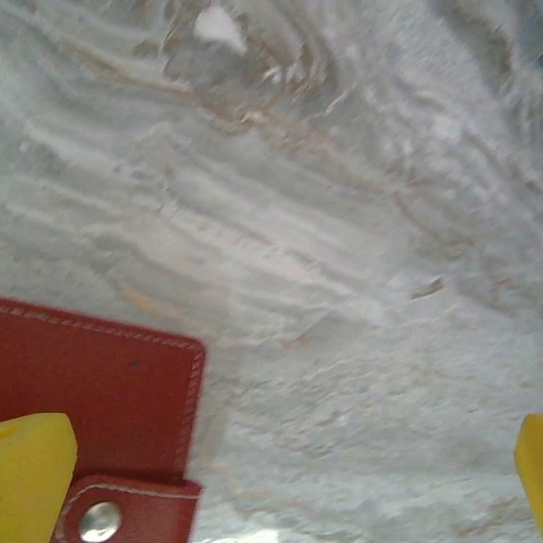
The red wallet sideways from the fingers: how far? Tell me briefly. Best guess: 7.4 centimetres left.
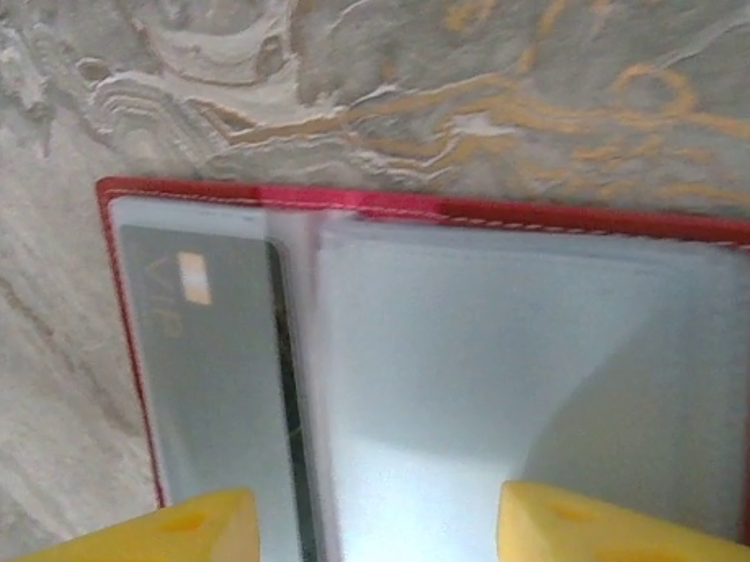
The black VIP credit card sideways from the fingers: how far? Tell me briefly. Best guess: 3.6 centimetres left.
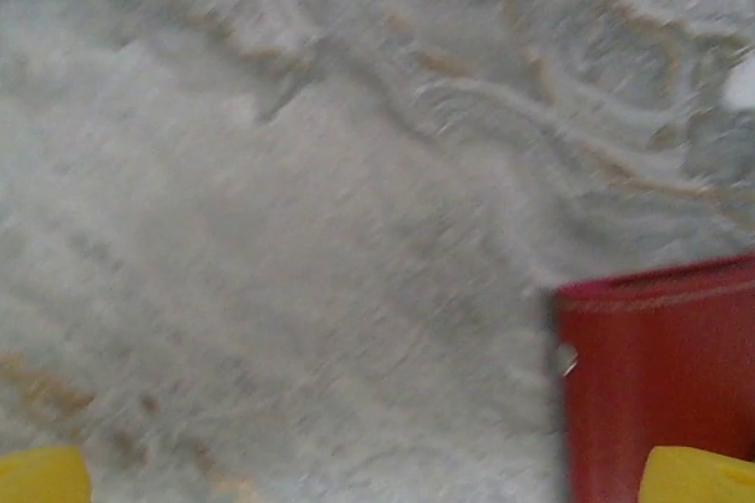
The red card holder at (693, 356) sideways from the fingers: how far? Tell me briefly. Best guess: 7.5 centimetres right.
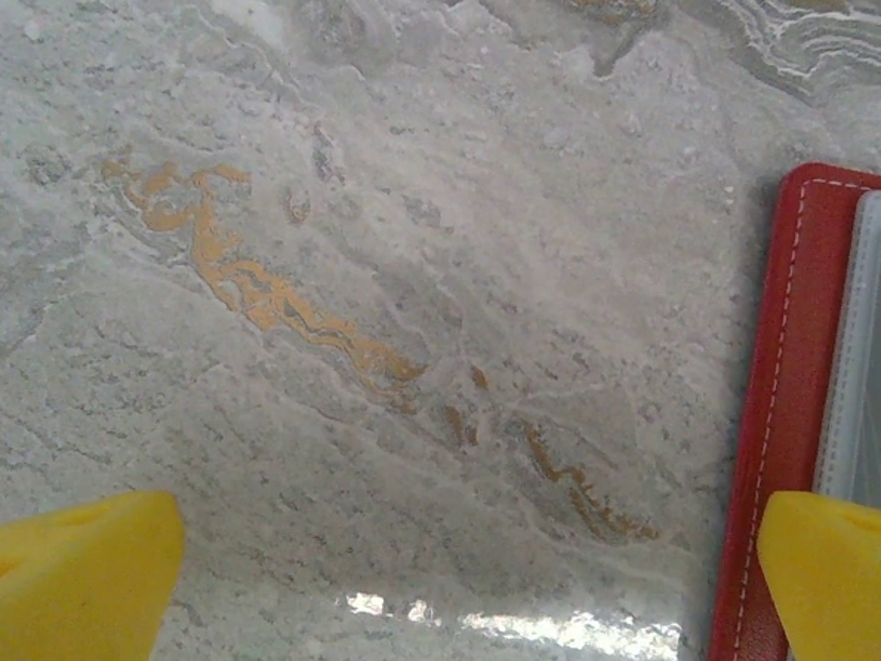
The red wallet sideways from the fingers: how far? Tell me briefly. Best guess: 5.7 centimetres right.
